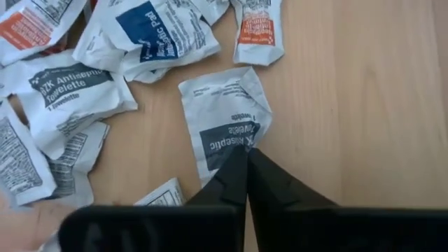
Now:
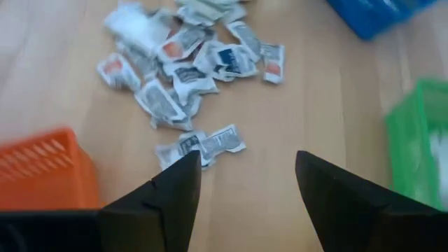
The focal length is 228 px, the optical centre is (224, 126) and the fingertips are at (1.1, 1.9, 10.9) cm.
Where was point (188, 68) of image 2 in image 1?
[64, 69]
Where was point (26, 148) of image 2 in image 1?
out of view
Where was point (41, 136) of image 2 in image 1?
out of view
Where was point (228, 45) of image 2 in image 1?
out of view
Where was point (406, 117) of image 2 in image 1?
out of view
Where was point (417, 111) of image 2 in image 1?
out of view
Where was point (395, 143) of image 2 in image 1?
out of view
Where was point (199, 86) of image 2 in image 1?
[87, 107]
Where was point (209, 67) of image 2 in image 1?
[113, 56]
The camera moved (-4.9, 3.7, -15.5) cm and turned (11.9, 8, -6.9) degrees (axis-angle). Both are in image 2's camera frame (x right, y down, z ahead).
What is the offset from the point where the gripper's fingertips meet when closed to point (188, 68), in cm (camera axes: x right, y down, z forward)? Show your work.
In image 1: (64, 69)
Lens distortion: small
Corrected for the turn = (64, 69) rotated by (-11.9, -8, 6.9) degrees = (25, 92)
Parallax in x = 25 - 188 = -163 px
Pixels from centre = 25 - 224 = -199 px
Depth = (focal length * move right - pixels from centre * move ahead) / parallax = (228 * (-4.9) - (-199) * (-15.5)) / (-163) = (-1117.2 - 3084.5) / (-163) = -4201.7 / (-163) = 25.8 cm
Right of the camera = (x - centre x) * depth / focal length = (188 - 224) * 25.8 / 228 = -4.1 cm
Down from the camera = (y - centre y) * depth / focal length = (68 - 126) * 25.8 / 228 = -6.6 cm
Offset = (right, down, depth) - fingertips = (-4.1, -6.6, 25.8) - (1.1, 1.9, 10.9) = (-5.2, -8.5, 14.9) cm
Between the fingers? no
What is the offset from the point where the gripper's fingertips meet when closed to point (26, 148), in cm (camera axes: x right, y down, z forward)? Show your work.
In image 1: out of view, so can't triangulate
Depth by eye ≈ 17.6 cm
Right of the camera ≈ -15.5 cm
Down from the camera ≈ 1.7 cm
Offset = (right, down, depth) - fingertips = (-15.5, 1.7, 17.6) - (1.1, 1.9, 10.9) = (-16.6, -0.2, 6.7) cm
Between the fingers? no
